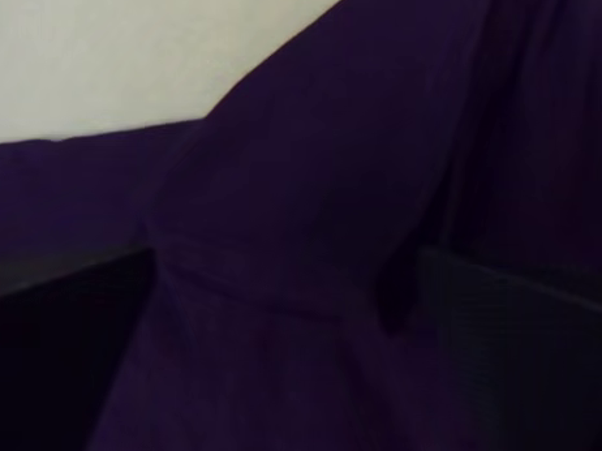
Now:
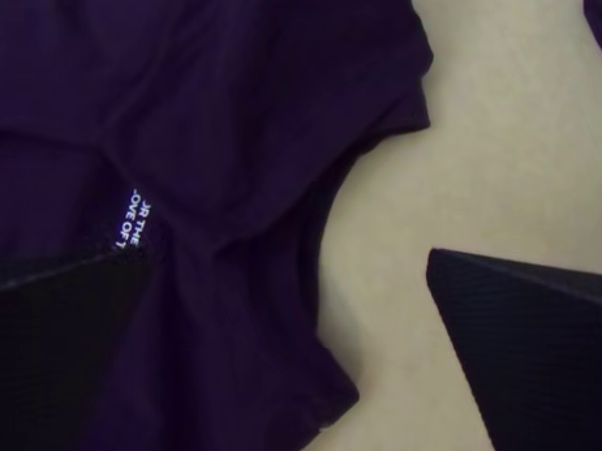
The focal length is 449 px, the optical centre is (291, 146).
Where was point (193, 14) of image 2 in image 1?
[197, 252]
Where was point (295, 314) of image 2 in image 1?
out of view
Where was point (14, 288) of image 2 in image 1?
on the gripper
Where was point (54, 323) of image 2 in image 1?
on the gripper
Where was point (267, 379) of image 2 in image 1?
out of view
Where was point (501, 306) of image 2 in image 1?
on the gripper
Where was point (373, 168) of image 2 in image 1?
out of view
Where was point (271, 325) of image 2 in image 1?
out of view
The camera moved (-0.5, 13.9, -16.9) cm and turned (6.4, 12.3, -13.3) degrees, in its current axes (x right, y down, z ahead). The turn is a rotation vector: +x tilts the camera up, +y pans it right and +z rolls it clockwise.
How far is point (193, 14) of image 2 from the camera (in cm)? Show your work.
Same point in image 1: (197, 252)
Lens distortion: small
With the camera's turn undone = (197, 252) rotated by (-6.4, -12.3, 13.3) degrees = (54, 278)
Disparity in y = 278 − 14 = 264 px
Pixels from centre = 278 − 146 = 132 px
Depth = (focal length × move down − pixels from centre × move ahead) / disparity = (449 × 13.9 − 132 × (-16.9)) / 264 = (6241.1 − (-2230.8)) / 264 = 8471.9 / 264 = 32.1 cm
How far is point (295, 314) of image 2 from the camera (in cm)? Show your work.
Same point in image 1: out of view, so can't triangulate
Depth ≈ 23.6 cm
